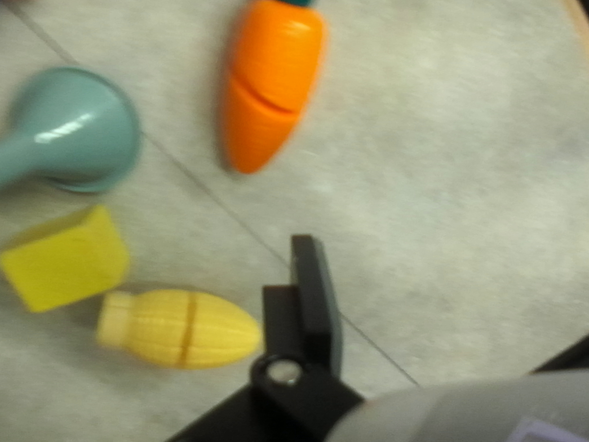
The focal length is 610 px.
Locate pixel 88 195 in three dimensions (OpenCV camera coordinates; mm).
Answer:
(-92, -11, 270)

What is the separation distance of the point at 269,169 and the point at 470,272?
0.12m

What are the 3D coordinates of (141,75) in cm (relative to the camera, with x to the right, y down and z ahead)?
(-6.3, -5.9, 24.9)

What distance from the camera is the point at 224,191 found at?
0.28 meters

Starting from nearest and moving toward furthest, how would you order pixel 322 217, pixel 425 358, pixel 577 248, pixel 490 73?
pixel 490 73 < pixel 322 217 < pixel 577 248 < pixel 425 358

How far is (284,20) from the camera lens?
0.727 ft

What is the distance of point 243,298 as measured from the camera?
1.018 feet

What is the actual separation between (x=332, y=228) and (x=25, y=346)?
0.549 feet

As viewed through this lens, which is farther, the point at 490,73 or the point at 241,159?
the point at 490,73

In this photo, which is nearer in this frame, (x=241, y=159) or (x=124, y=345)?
(x=241, y=159)

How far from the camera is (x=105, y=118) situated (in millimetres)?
237

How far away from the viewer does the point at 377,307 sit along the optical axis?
12.86 inches

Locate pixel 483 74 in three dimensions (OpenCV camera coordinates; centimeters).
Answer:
(8.2, -6.4, 27.3)

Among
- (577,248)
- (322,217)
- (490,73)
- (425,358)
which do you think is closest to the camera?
(490,73)

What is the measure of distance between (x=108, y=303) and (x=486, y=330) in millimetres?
208

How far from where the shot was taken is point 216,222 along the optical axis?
11.29 inches

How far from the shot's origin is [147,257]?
0.951 ft

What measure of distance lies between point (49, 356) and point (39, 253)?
9.0 cm

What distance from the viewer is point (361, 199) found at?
29.3 centimetres

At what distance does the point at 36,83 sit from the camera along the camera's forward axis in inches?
9.32

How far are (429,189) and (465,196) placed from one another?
0.77 inches

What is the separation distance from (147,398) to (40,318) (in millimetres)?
76
